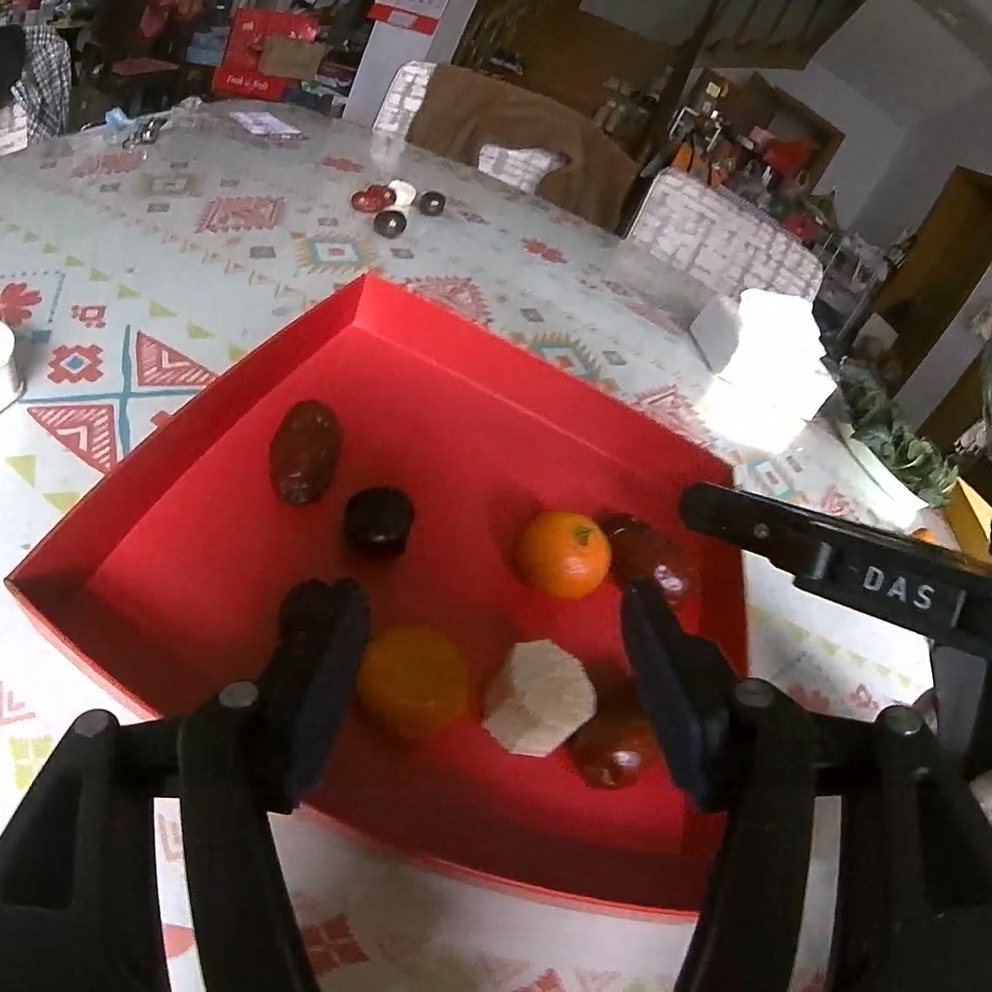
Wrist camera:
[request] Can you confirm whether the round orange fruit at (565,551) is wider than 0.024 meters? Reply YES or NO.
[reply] YES
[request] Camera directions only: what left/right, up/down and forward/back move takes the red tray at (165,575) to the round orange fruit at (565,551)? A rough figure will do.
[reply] 0.14 meters to the right, 0.00 meters up and 0.04 meters forward
